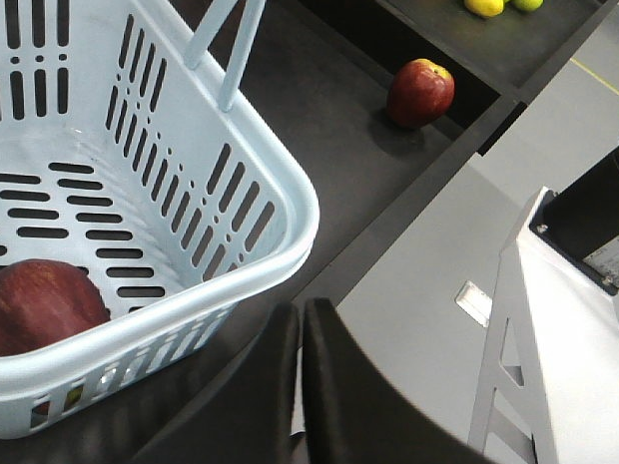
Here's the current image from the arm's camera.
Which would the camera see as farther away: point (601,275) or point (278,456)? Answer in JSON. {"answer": "point (601,275)"}
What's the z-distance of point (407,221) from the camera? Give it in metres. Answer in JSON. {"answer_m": 0.441}
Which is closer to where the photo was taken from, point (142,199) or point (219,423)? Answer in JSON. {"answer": "point (219,423)"}
